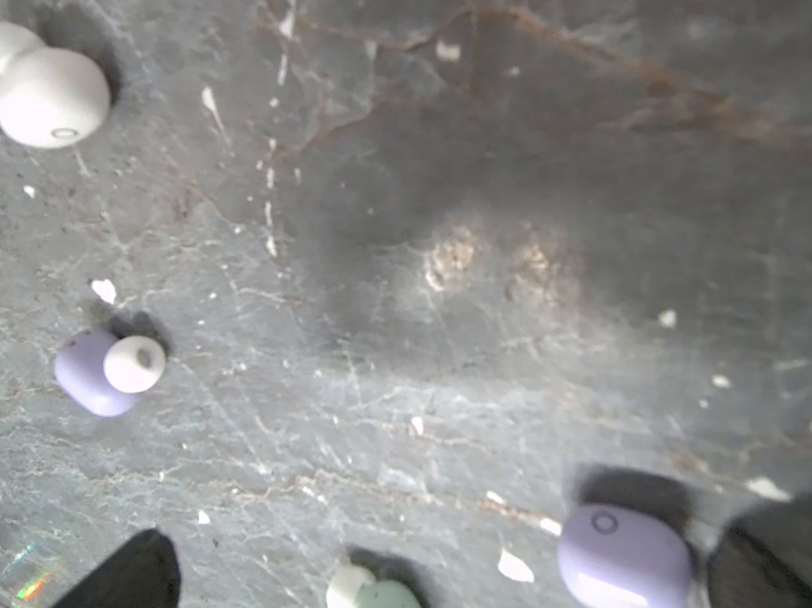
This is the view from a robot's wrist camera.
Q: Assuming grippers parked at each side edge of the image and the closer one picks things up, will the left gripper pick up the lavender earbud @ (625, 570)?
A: no
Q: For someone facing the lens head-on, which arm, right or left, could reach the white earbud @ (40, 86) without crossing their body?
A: right
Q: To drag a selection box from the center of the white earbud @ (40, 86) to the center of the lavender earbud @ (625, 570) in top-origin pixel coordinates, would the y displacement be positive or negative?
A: positive
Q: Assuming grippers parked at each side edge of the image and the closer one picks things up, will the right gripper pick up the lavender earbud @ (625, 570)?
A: yes
